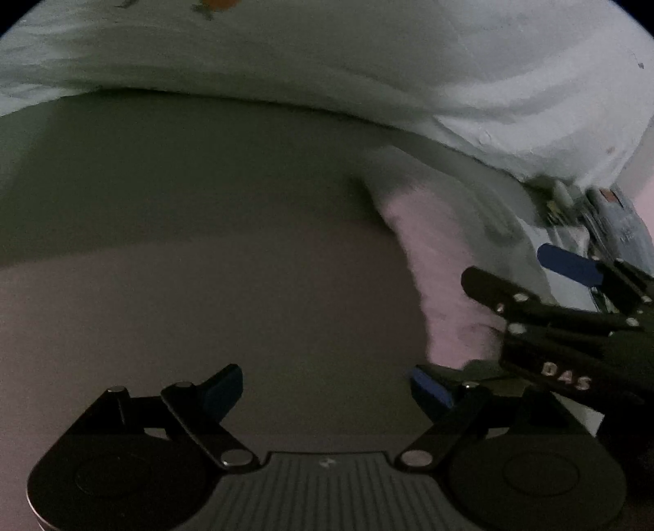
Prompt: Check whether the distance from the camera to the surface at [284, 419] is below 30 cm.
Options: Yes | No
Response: Yes

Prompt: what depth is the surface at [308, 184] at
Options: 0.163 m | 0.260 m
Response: 0.260 m

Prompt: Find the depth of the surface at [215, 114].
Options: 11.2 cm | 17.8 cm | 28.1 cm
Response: 28.1 cm

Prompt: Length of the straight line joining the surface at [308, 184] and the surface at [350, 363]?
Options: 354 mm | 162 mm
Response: 162 mm

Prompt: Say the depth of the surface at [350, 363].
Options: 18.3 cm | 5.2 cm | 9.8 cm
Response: 18.3 cm

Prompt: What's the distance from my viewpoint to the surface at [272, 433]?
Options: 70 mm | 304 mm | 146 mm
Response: 146 mm

